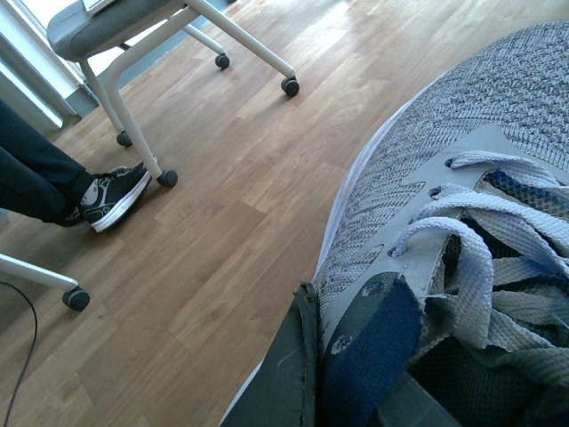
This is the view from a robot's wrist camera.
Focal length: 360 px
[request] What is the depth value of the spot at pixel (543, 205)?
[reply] Maybe 9 centimeters.
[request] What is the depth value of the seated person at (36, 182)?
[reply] Maybe 84 centimeters.
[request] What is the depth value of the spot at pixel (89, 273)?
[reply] Maybe 97 centimeters.
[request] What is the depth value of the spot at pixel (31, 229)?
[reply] Maybe 123 centimeters.
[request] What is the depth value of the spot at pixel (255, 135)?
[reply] Maybe 109 centimeters.
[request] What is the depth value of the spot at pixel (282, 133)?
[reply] Maybe 105 centimeters.
